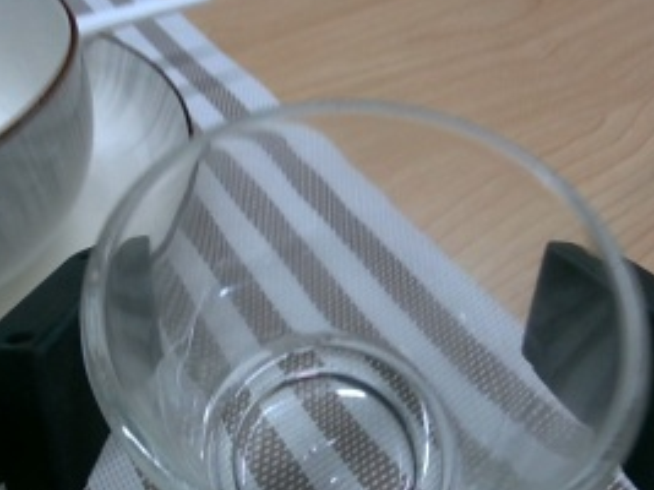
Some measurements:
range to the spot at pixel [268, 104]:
23.4 cm.
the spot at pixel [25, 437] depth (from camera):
6.6 cm.
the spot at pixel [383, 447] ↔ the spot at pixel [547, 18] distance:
26.2 cm.
